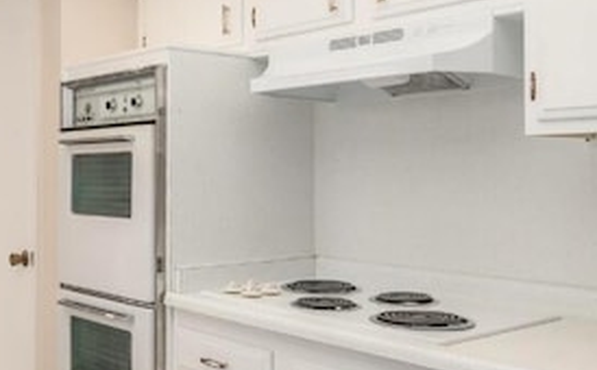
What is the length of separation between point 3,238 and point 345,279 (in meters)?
1.52

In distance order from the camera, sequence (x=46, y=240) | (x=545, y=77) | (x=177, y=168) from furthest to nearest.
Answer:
1. (x=46, y=240)
2. (x=177, y=168)
3. (x=545, y=77)

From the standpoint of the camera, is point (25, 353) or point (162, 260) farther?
point (25, 353)

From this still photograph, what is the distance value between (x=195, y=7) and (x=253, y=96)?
47 cm

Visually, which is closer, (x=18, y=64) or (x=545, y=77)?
(x=545, y=77)

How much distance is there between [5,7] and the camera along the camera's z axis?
3.18m

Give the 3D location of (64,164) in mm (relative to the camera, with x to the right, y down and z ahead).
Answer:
(-881, -75, 2786)

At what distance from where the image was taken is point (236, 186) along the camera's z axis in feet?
8.55

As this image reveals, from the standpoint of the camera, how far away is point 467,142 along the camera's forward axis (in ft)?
8.07

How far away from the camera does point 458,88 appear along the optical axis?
7.99 feet

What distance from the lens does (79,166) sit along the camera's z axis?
8.93 feet

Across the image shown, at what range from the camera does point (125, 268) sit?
2.54m

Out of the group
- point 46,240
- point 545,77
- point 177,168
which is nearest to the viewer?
point 545,77

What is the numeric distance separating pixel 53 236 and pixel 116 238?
49 centimetres

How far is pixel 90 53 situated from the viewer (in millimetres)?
2951

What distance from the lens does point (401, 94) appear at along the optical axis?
2581 mm

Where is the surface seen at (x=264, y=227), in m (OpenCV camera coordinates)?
(-0.12, 0.15, 2.69)

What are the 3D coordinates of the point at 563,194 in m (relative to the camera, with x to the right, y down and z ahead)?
(0.70, 0.02, 2.26)

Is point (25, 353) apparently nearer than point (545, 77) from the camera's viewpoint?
No

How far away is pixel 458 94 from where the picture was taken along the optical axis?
2.48 metres

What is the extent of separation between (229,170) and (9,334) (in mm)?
1377

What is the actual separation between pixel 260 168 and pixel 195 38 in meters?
0.58

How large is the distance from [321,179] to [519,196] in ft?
2.34
